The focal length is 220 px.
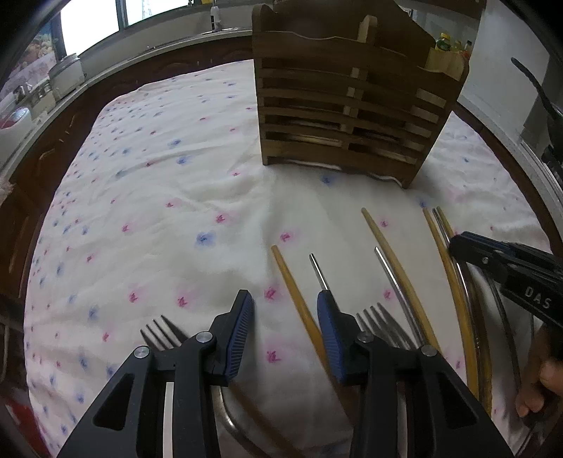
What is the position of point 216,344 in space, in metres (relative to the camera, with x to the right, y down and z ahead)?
(-0.027, 0.041, 0.076)

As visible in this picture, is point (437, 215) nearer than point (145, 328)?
No

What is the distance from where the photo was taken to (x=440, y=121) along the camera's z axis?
114 mm

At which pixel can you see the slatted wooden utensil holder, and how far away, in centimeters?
(348, 106), 12.5 centimeters

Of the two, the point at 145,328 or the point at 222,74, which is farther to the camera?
the point at 222,74

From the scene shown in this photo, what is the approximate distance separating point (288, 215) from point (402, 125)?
11.2 cm

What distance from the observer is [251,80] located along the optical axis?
0.292 meters

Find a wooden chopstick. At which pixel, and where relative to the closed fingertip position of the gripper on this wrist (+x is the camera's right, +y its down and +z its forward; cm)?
(294, 292), offset (0.6, -0.4, -0.3)

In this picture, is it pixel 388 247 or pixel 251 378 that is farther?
pixel 388 247

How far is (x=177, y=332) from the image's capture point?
11.0 centimetres

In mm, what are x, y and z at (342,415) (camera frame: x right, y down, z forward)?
(33, 99, 91)

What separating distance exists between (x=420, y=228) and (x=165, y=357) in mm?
191

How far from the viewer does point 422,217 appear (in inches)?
6.36

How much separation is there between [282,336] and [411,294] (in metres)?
0.090

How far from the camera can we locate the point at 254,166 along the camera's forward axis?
0.592 ft

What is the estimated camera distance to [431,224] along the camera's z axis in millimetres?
158

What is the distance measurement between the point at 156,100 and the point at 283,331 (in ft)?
1.341

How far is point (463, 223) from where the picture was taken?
0.531 ft

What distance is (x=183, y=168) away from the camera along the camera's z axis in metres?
0.179
